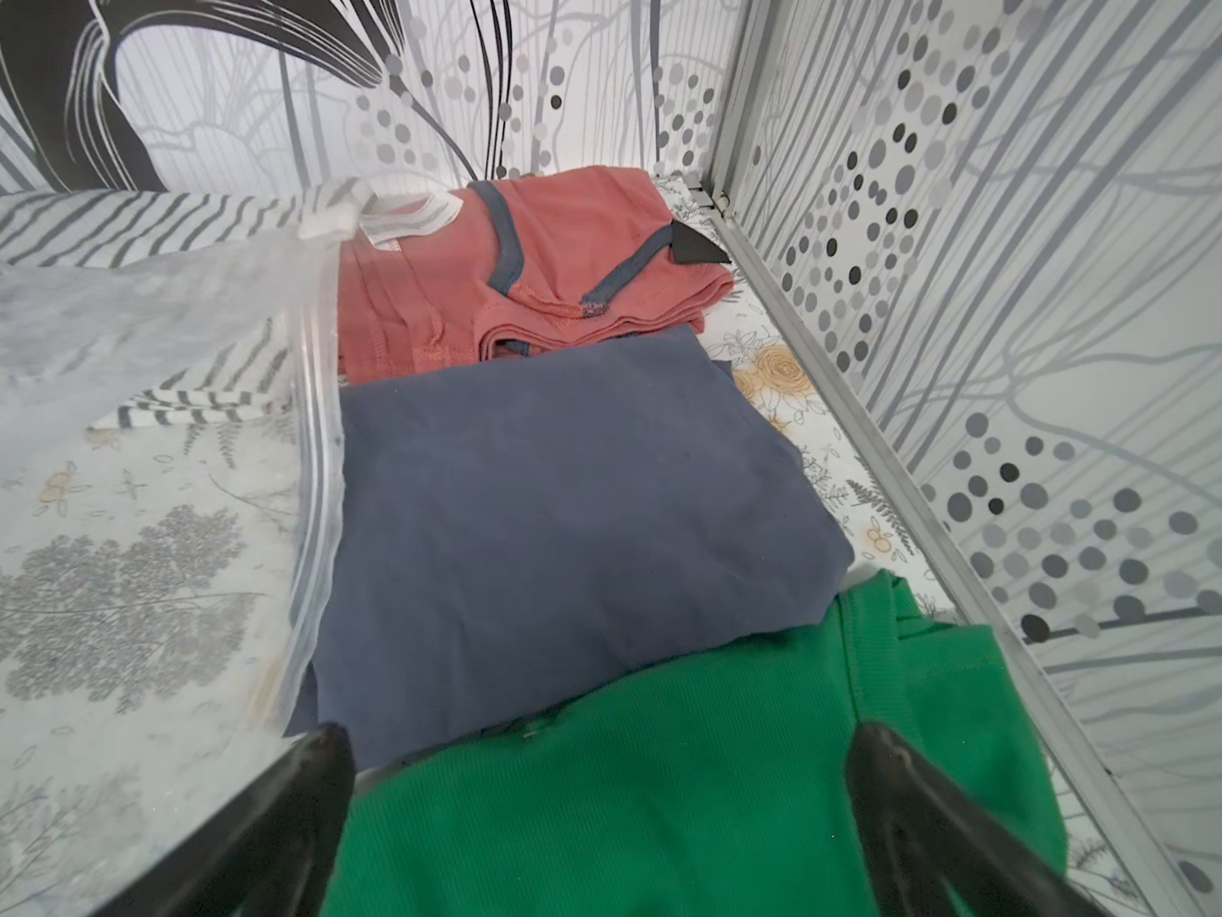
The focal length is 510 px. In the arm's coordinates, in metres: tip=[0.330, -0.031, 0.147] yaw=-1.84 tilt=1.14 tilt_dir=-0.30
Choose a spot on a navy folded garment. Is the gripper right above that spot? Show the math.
Navy folded garment: at (564, 518)
Going straight down, the gripper lands at: (579, 822)
Error right in the picture ≈ -0.011 m
Error up in the picture ≈ 0.108 m
Picture right, in the arm's axes = (cos(yaw), sin(yaw)) = (cos(-1.84), sin(-1.84)) = (-0.266, -0.964)
Picture up, in the arm's axes = (-sin(yaw), cos(yaw)) = (0.964, -0.266)
Move = error right × picture right + error up × picture up = -0.011 × (-0.266, -0.964) + 0.108 × (0.964, -0.266) = (0.107, -0.018) m
Target = tip + move = (0.330, -0.031) + (0.107, -0.018) = (0.437, -0.049) m
Length of the move = √(0.107² + (-0.018)²) = 0.109 m
Lined up (within 0.02 m)? 0.109 ≥ 0.02, so no
